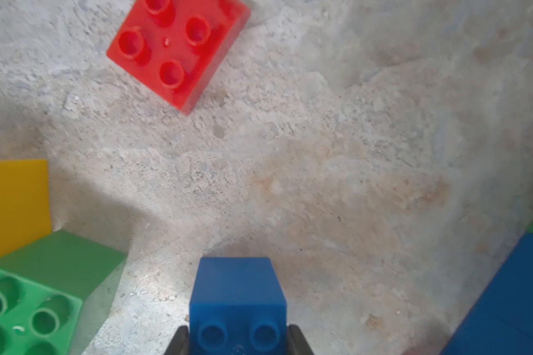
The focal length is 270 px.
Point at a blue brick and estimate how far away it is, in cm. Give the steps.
Pixel: (237, 303)
Edge pixels: (190, 328), (286, 328)
Size in the image = 286 - 190 = 96 px
True size: about 3.0 cm
Distance from the camera = focal length * true size / size in the image = 270 * 3.0 / 96 = 8.4 cm
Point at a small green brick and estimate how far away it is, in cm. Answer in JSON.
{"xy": [46, 293], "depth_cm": 8.9}
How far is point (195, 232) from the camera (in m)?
0.12
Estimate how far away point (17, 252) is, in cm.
9.9
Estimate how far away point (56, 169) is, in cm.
11.8
